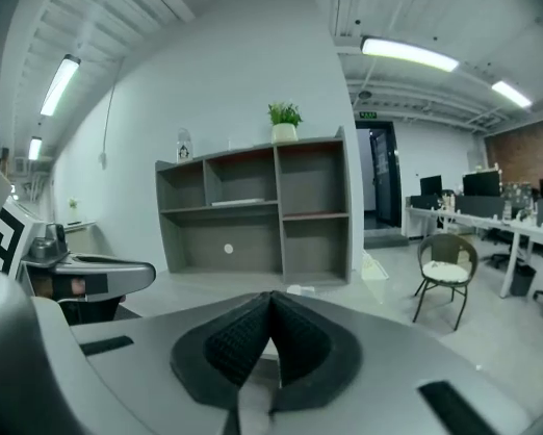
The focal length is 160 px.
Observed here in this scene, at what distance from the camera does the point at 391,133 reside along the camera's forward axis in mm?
2613

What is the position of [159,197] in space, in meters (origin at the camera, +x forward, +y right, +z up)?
(0.693, -0.565, 0.103)

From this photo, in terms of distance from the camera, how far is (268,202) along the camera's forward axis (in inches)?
22.45

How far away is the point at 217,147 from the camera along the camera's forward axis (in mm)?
720

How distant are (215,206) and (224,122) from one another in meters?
0.441

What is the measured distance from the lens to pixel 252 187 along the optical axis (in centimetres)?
70.6

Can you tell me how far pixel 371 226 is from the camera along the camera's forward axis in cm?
315.7

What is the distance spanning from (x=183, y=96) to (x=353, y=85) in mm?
2305

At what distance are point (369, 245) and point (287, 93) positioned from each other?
3.142 meters

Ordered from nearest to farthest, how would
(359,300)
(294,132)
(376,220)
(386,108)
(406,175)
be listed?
(359,300)
(294,132)
(386,108)
(406,175)
(376,220)

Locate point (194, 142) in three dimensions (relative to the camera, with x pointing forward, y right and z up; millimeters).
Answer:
(745, -414, 405)

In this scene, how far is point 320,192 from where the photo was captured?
25.51 inches

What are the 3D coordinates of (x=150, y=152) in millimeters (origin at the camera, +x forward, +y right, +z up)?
(822, -780, 421)

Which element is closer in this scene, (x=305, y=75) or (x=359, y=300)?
(x=359, y=300)

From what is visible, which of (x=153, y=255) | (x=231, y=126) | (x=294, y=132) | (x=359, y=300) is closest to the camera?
(x=359, y=300)

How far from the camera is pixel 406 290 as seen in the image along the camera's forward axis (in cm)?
132.7

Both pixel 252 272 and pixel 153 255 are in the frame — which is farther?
pixel 153 255

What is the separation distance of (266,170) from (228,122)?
1.067 ft

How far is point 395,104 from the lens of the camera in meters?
2.187

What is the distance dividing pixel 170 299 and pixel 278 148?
709mm

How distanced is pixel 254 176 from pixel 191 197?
36.1 centimetres

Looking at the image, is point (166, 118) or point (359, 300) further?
point (166, 118)

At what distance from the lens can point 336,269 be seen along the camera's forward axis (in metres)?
0.666
